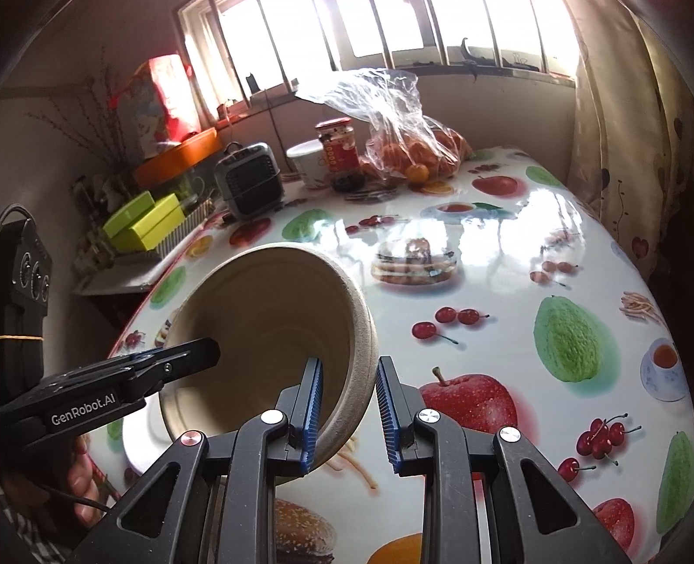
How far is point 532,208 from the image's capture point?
1.025ft

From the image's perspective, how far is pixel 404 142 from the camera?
42.5cm

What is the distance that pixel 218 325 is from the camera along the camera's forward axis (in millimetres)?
163

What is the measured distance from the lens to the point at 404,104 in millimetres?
436

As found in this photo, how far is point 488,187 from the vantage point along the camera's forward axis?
388 millimetres

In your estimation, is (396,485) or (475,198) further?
(475,198)

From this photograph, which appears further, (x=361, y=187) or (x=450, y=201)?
(x=361, y=187)

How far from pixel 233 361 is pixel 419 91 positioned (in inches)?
26.69

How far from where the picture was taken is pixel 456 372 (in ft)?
0.604

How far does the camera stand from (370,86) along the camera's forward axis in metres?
0.423

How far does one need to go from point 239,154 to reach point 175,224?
300mm

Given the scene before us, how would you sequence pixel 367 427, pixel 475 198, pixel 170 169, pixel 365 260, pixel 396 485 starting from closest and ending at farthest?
pixel 396 485
pixel 367 427
pixel 365 260
pixel 475 198
pixel 170 169

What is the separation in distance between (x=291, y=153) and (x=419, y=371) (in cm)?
47.7

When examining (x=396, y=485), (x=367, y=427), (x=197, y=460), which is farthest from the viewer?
(x=367, y=427)

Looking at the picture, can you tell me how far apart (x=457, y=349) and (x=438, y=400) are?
0.048m

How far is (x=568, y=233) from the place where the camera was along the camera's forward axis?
0.254 meters

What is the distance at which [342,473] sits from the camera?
0.147m

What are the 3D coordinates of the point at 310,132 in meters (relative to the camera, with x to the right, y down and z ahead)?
(-0.101, -0.418, 0.667)

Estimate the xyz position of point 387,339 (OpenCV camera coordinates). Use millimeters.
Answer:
(34, 49, 224)

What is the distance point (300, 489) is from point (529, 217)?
39.7 cm

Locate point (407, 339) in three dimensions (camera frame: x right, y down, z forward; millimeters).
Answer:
(50, 48, 219)

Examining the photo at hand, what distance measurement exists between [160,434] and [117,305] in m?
0.961
